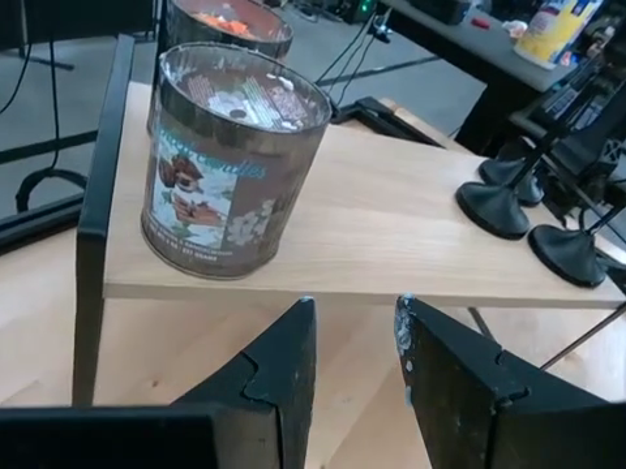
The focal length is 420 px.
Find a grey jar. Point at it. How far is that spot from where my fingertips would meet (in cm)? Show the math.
Where the fingertips would meet: at (353, 312), depth ≈ 11.0 cm
Grey jar: at (232, 156), depth ≈ 16.5 cm
Forward = object depth - fingertip depth = 16.5 - 11.0 = 5.5 cm
Right of the fingertips ≈ -4.2 cm
Down from the fingertips ≈ -5.1 cm
Total distance = sqrt(forward^2 + right^2 + down^2) = sqrt(5.5^2 + (-4.2)^2 + (-5.1)^2) = 8.6 cm
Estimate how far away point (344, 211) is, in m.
0.296
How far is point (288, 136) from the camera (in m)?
0.165
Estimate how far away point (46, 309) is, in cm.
32.3
